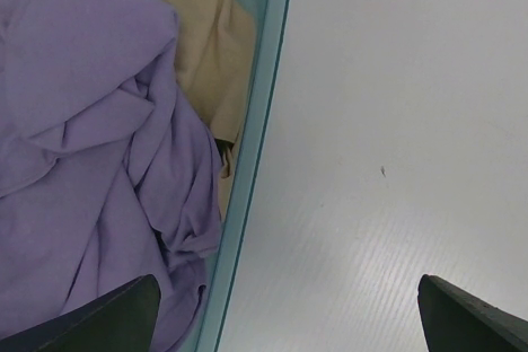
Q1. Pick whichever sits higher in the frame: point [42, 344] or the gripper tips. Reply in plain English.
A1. The gripper tips are higher in the frame.

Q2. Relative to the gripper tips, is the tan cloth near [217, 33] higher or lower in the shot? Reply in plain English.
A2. The tan cloth near [217, 33] is higher in the shot.

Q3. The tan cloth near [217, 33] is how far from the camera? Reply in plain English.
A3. Looks like 11.3 in.

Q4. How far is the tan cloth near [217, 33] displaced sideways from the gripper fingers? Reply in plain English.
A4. Maybe 1.9 in to the left.

